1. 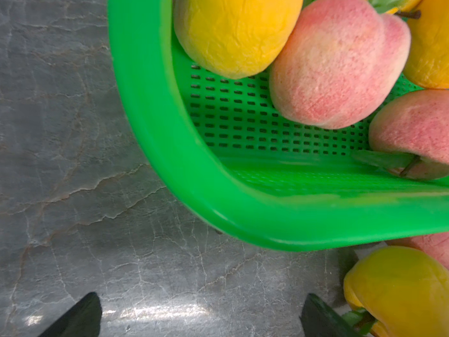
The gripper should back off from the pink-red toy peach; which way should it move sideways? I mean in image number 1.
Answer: left
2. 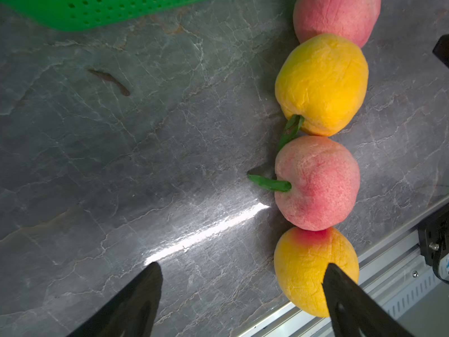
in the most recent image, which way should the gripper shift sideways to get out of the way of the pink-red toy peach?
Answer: left
